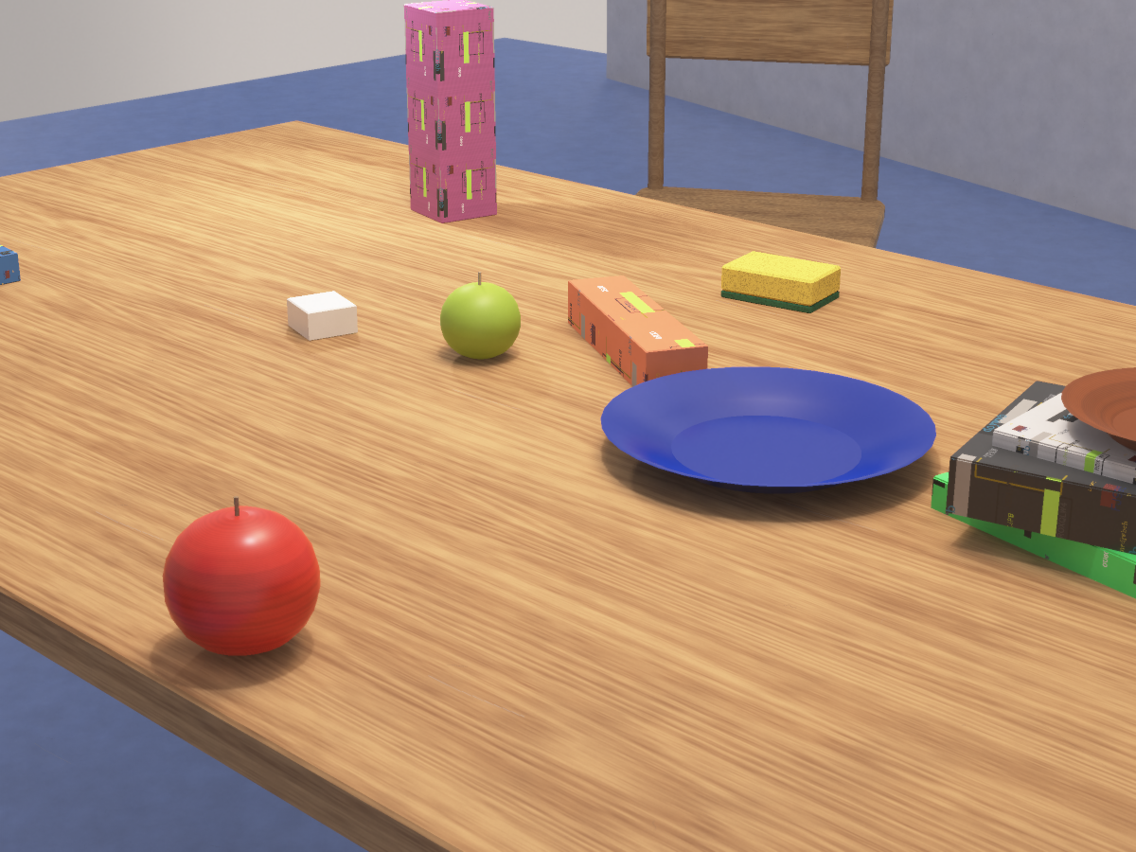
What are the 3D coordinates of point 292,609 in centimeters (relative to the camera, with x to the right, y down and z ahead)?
(-14.0, 9.4, 93.2)

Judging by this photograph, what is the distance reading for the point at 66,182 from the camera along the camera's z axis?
194.0 centimetres

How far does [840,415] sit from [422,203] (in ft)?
2.192

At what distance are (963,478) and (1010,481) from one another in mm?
28

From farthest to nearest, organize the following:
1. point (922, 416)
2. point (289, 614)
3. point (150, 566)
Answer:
point (922, 416) → point (150, 566) → point (289, 614)

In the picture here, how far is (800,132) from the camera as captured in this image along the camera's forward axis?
5.878m

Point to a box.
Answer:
(632, 329)

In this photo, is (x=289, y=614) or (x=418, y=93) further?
(x=418, y=93)

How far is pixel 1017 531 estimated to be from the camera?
1081mm

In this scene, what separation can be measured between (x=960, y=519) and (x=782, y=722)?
0.276m

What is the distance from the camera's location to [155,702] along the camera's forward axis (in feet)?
3.090

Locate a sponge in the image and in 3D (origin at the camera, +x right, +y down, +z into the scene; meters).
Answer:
(781, 281), at (0.177, -0.120, 1.512)

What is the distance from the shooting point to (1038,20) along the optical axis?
4.917 metres

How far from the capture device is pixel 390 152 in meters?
2.070

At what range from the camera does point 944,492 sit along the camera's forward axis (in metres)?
1.123

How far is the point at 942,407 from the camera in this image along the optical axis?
130.2 cm

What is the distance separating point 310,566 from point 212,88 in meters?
5.925

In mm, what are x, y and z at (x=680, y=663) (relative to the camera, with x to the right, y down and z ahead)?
(58, 123, 949)

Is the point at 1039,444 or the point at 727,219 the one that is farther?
the point at 727,219
